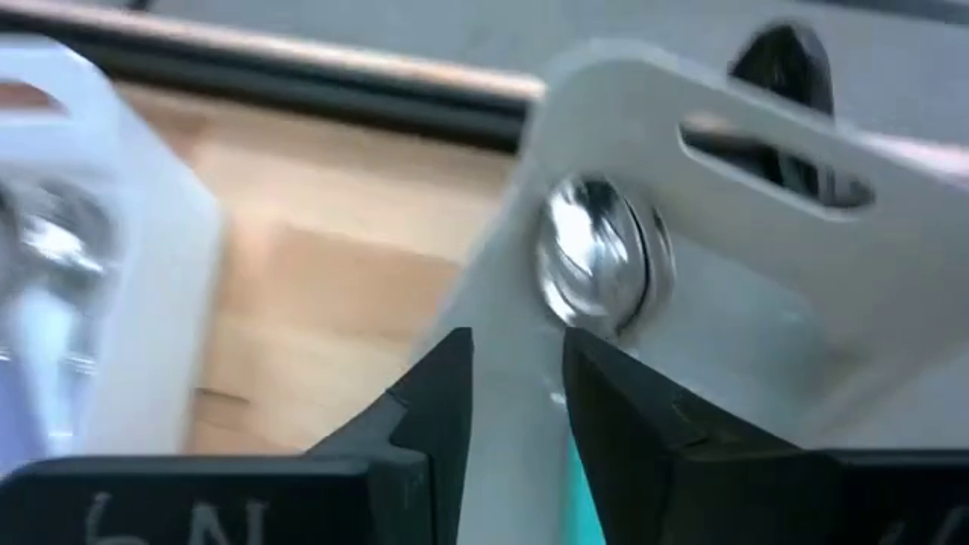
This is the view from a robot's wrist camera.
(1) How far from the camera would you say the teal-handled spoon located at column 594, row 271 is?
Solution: 17.8 centimetres, roughly.
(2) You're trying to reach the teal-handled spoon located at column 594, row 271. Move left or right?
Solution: Right!
